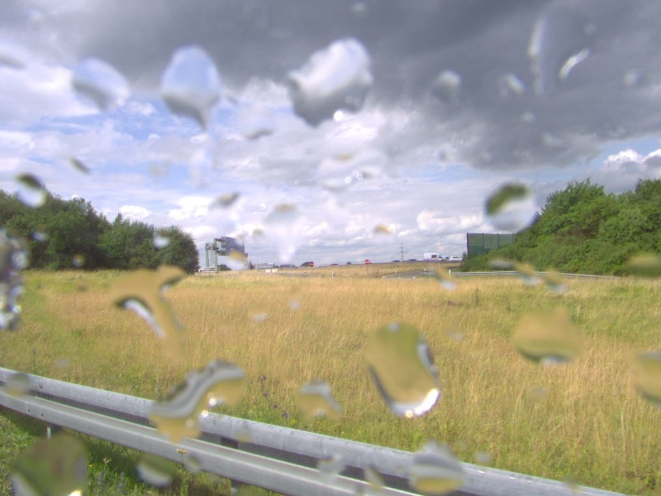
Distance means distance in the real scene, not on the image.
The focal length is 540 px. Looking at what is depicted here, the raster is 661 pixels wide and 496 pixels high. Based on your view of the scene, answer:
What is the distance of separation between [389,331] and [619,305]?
48.2ft

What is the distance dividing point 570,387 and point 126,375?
682 cm

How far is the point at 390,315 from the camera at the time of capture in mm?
19762

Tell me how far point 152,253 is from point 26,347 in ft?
222

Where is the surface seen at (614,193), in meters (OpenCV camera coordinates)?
(32.50, -5.91, 65.49)

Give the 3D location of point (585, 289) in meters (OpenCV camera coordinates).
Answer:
(14.28, 2.29, 31.65)

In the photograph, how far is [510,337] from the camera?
55.5ft

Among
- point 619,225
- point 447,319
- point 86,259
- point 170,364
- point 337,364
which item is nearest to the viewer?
point 170,364

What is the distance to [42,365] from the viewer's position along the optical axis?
28.2ft

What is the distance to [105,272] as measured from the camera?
60.8 meters

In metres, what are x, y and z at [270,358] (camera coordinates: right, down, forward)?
(-1.12, 1.96, 9.82)

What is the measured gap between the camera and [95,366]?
28.4ft

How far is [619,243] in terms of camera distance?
57.2 metres

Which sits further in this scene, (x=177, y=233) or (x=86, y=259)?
(x=177, y=233)

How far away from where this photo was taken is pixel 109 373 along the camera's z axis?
820cm

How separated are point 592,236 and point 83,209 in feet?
211

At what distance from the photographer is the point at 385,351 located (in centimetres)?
1230

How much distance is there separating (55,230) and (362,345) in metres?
61.4

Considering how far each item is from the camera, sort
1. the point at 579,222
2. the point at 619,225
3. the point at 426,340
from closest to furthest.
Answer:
1. the point at 426,340
2. the point at 619,225
3. the point at 579,222

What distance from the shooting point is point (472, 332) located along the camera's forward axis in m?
17.6

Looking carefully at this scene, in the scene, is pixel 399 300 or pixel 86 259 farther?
pixel 86 259

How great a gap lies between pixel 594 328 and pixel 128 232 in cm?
6838

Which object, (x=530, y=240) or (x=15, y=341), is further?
(x=530, y=240)
